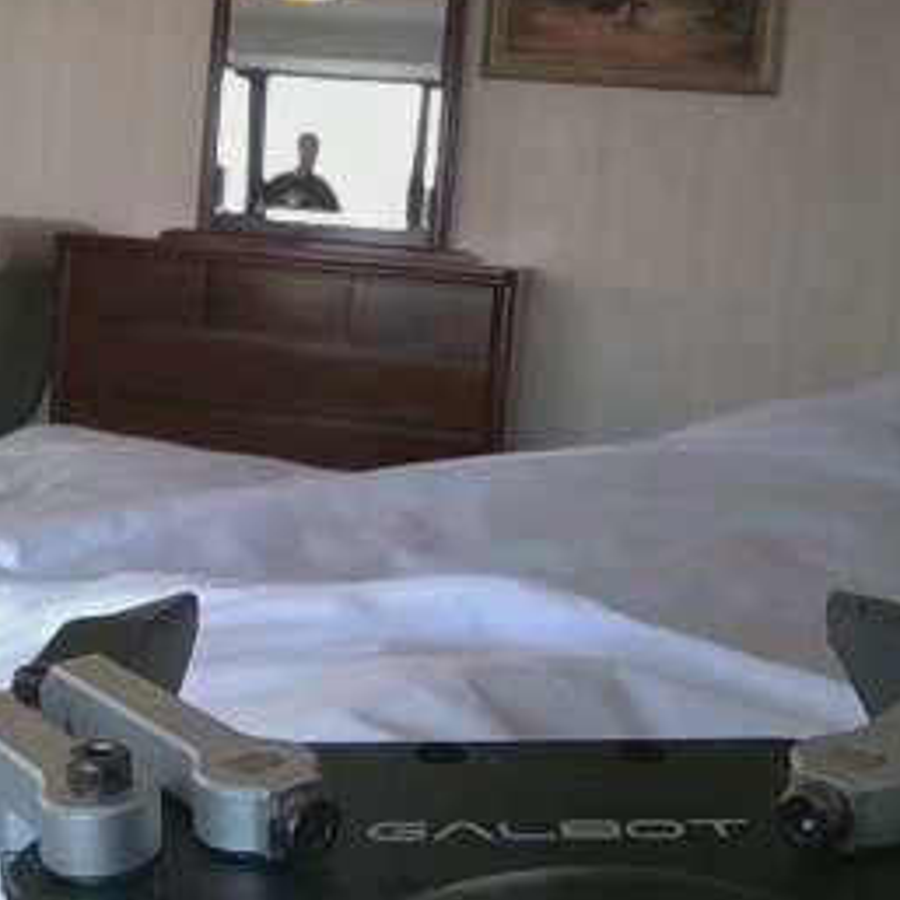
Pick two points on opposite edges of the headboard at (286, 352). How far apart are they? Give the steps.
Actual span ≈ 113.2 cm
Opposite edges: (57, 332), (510, 372)
Apparent span = sqrt((510 - 57)^2 + (372 - 332)^2) = 455 px
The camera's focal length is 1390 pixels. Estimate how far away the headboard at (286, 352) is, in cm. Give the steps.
Distance = focal length * actual span / apparent span = 1390 * 113.2 / 455 = 345.8 cm
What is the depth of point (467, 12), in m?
3.737
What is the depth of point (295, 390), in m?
3.375
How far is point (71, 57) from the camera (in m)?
3.883
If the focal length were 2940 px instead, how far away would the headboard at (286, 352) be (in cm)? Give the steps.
Distance = focal length * actual span / apparent span = 2940 * 113.2 / 455 = 731.4 cm
